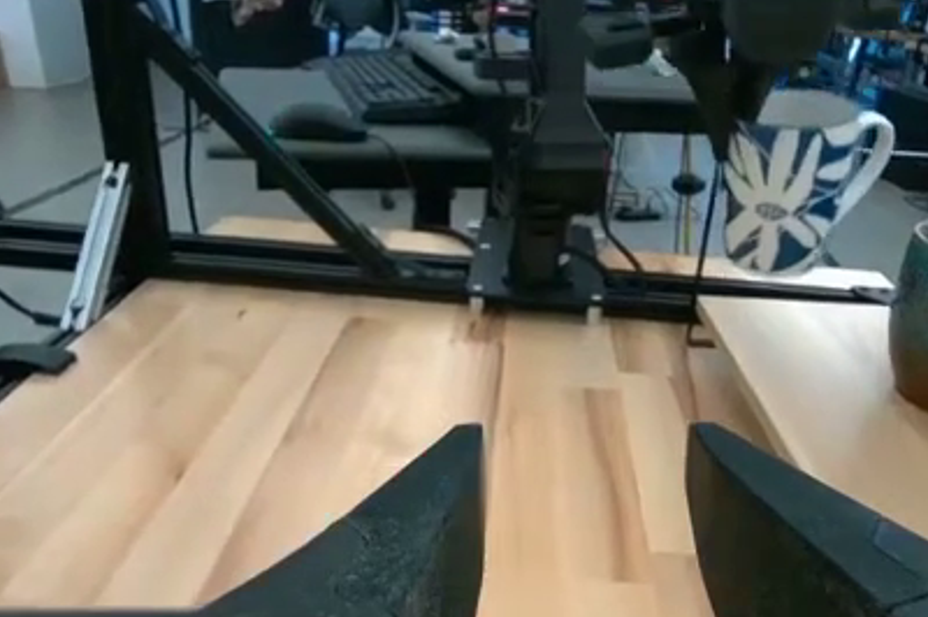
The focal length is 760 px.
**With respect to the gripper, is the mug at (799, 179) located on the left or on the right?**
right

